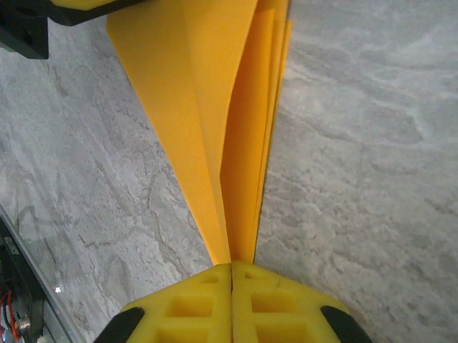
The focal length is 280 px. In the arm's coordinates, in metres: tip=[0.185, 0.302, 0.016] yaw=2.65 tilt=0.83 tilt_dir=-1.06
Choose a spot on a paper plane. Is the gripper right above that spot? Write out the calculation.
Paper plane: at (236, 107)
Where the gripper would land: (240, 274)
Offset right in the picture ≈ 0.004 m
Offset up in the picture ≈ 0.056 m
Picture right, in the arm's axes = (cos(yaw), sin(yaw)) = (cos(2.65), sin(2.65)) = (-0.882, 0.472)
Picture up, in the arm's axes = (-sin(yaw), cos(yaw)) = (-0.472, -0.882)
Move = offset right × picture right + offset up × picture up = 0.004 × (-0.882, 0.472) + 0.056 × (-0.472, -0.882) = (-0.030, -0.048) m
Goal = tip + move = (0.185, 0.302) + (-0.030, -0.048) = (0.155, 0.254) m
Distance to move = √((-0.030)² + (-0.048)²) = 0.057 m
Lined up (within 0.02 m)? 0.057 ≥ 0.02, so no
